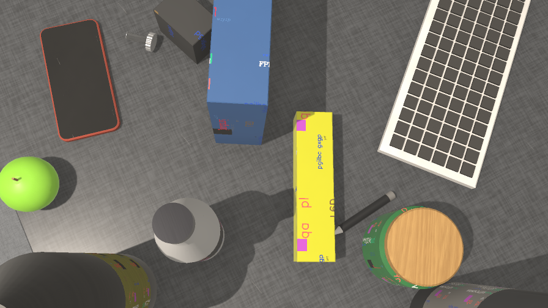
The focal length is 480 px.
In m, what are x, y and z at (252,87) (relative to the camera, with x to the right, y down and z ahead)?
(-0.020, -0.063, 0.447)

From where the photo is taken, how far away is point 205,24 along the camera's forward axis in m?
0.573

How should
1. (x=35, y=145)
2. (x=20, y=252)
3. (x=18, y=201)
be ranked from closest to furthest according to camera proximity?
(x=18, y=201), (x=35, y=145), (x=20, y=252)

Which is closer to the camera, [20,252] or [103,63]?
[103,63]

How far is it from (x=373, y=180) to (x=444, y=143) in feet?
0.333

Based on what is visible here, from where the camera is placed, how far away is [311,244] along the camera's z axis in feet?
1.779

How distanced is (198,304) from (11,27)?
427mm

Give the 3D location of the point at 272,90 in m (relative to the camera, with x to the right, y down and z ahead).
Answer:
(-0.002, -0.084, 0.622)

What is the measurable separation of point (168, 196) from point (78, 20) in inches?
10.38

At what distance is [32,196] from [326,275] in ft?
1.143

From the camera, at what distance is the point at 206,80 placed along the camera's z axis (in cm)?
61.8

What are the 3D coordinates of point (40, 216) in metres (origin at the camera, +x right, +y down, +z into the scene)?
(-0.280, 0.075, 0.568)

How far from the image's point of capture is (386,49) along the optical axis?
64.5 cm

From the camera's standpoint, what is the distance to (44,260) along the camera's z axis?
329mm

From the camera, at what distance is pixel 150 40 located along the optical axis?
600 mm

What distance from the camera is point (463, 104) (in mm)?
620

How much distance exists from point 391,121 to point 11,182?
45.2 centimetres

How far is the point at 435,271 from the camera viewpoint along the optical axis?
487 mm

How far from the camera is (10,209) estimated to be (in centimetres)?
127.3

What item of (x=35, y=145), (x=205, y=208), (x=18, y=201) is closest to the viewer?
(x=205, y=208)

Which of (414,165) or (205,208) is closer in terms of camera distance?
(205,208)

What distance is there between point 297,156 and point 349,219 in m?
0.103
